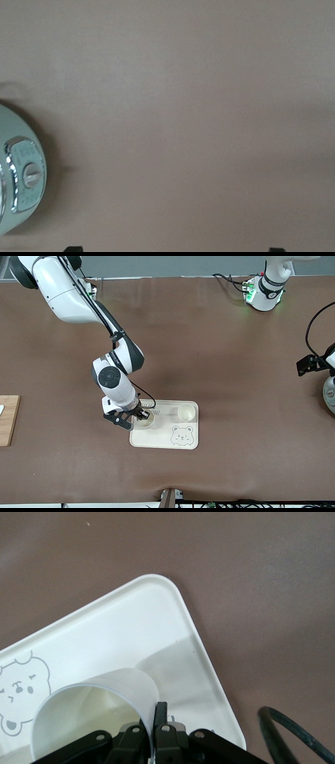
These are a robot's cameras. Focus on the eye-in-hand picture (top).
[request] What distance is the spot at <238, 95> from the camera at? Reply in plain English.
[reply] Approximately 540 millimeters.
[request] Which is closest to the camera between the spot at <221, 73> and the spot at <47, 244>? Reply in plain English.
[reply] The spot at <221, 73> is closer.
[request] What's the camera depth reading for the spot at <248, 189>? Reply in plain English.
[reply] Close to 553 millimeters.
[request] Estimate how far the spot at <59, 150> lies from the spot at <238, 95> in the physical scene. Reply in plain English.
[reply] 343 millimeters or so.
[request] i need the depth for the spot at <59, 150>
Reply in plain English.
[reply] That's 597 millimeters.
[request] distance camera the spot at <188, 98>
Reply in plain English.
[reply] Around 553 millimeters.
